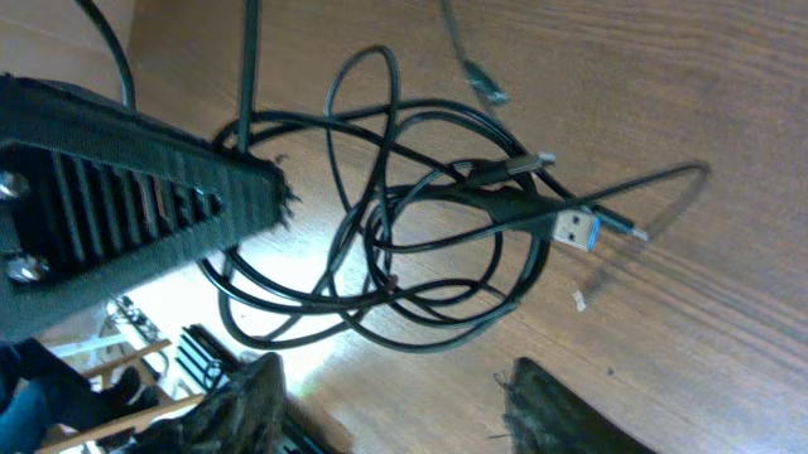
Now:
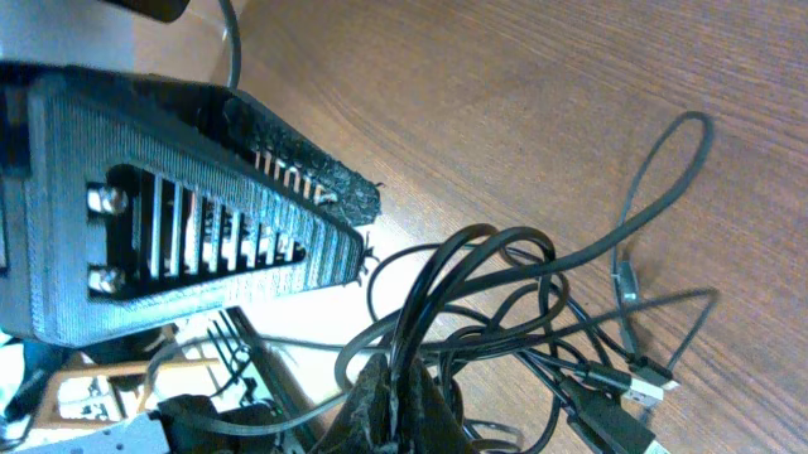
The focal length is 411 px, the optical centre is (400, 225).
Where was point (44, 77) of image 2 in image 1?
moved
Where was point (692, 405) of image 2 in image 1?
[618, 292]
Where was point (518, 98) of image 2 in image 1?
[411, 55]
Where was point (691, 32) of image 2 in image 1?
out of view
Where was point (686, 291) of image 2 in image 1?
[592, 193]
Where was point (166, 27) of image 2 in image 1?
[53, 65]
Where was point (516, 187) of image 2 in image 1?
[428, 138]
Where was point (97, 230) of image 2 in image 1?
moved
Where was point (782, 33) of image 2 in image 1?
out of view
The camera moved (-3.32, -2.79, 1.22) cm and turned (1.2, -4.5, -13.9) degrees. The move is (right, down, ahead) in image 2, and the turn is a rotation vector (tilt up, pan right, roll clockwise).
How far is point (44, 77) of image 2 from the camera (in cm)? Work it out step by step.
Same point in image 1: it moved, so can't triangulate
Depth ≈ 8.2 cm
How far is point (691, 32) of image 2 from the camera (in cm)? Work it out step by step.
Same point in image 1: out of view, so can't triangulate
Depth ≈ 32.5 cm
